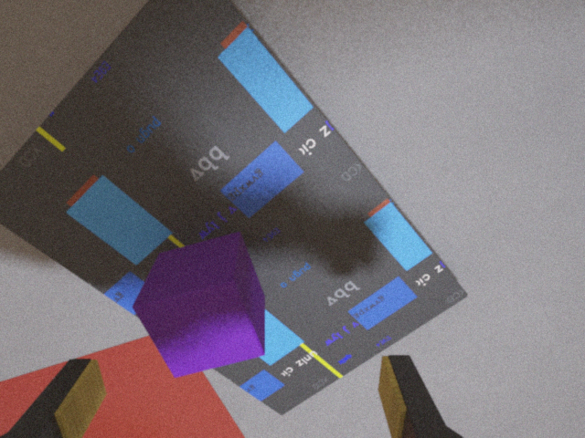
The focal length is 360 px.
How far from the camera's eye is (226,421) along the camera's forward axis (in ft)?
0.895

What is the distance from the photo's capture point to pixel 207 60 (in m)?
0.149

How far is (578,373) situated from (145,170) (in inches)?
13.49

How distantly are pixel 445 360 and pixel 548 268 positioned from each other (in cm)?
9.5

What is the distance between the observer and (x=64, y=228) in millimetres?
178

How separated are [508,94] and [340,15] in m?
0.094

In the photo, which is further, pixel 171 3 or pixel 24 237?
pixel 24 237

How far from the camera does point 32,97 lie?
0.541 feet

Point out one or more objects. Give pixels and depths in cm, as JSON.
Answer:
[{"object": "cube", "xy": [204, 306], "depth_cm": 15.0}, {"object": "book", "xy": [218, 168], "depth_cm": 17.0}]

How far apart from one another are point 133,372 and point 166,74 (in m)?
0.199

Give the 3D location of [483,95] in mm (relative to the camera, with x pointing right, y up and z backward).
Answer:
(96, 62, -179)

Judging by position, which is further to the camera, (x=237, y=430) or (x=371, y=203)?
(x=237, y=430)

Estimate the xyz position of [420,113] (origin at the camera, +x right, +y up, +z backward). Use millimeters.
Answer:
(65, 53, -181)

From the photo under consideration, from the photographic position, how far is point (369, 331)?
0.222m

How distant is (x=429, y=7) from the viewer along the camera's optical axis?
16.0 centimetres

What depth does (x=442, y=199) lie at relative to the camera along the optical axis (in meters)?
0.203

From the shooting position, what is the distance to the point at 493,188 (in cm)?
20.2

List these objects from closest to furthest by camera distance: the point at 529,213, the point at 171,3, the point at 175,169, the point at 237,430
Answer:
the point at 171,3 < the point at 175,169 < the point at 529,213 < the point at 237,430
